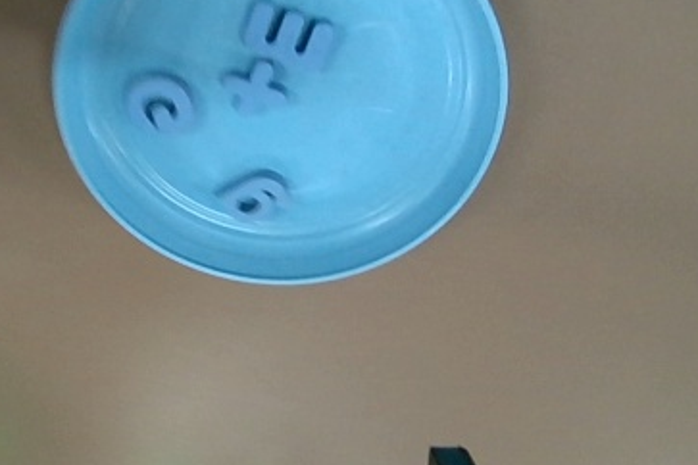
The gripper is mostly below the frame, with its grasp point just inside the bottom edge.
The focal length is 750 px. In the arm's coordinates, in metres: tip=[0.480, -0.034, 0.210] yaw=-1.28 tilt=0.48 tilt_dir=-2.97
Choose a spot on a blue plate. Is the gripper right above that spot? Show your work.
Blue plate: pixel (281, 91)
Spot straight below the gripper: (256, 71)
Error right in the picture ~ 0.011 m
Error up in the picture ~ -0.009 m
Picture right, in the arm's axes = (cos(yaw), sin(yaw)) = (cos(-1.28), sin(-1.28)) = (0.287, -0.958)
Picture up, in the arm's axes = (-sin(yaw), cos(yaw)) = (0.958, 0.287)
Move = error right * picture right + error up * picture up = 0.011 * (0.287, -0.958) + (-0.009) * (0.958, 0.287) = (-0.005, -0.013) m
Goal = tip + move = (0.480, -0.034) + (-0.005, -0.013) = (0.475, -0.047) m
Length of the move = sqrt((-0.005)**2 + (-0.013)**2) = 0.014 m
Lined up (within 0.02 m)? 0.014 < 0.02, so yes
